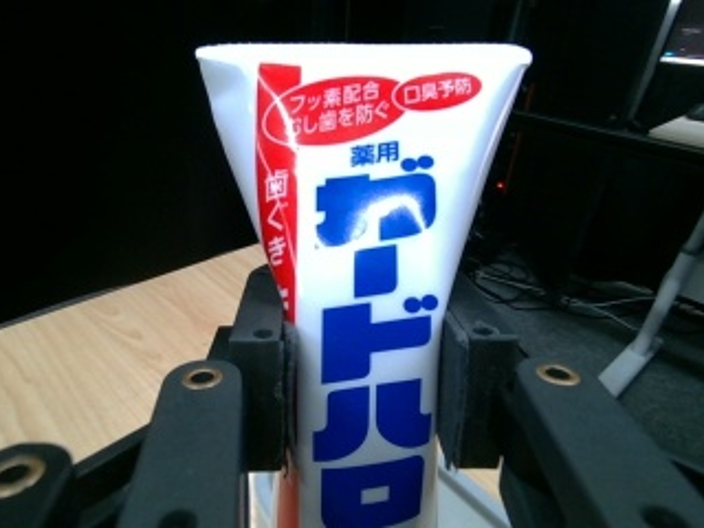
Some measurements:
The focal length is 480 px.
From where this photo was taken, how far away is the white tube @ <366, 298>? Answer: 7.9 cm
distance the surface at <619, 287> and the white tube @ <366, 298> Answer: 220.6 cm
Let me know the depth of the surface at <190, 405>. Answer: 6.0 cm
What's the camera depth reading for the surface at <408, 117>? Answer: 7.4 cm
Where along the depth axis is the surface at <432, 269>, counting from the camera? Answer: 8.0 cm
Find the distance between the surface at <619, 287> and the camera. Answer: 200.7 cm
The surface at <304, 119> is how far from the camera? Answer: 7.3 cm
